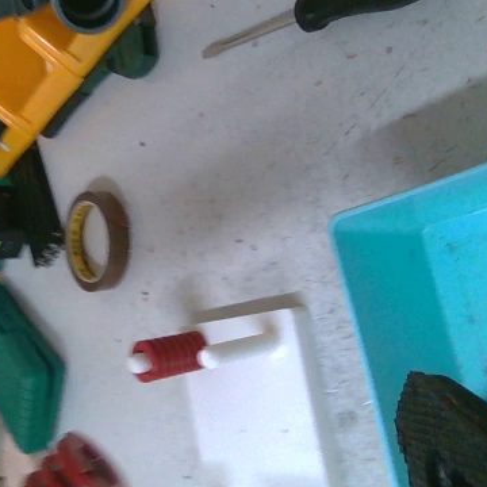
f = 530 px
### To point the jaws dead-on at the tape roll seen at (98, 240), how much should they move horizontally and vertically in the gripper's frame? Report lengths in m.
left: 0.083, then down: 0.182

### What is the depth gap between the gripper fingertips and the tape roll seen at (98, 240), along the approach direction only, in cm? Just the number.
39.9

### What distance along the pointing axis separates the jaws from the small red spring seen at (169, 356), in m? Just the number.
0.218

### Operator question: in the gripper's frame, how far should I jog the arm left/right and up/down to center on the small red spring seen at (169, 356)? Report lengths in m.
left: 0.007, then down: 0.176

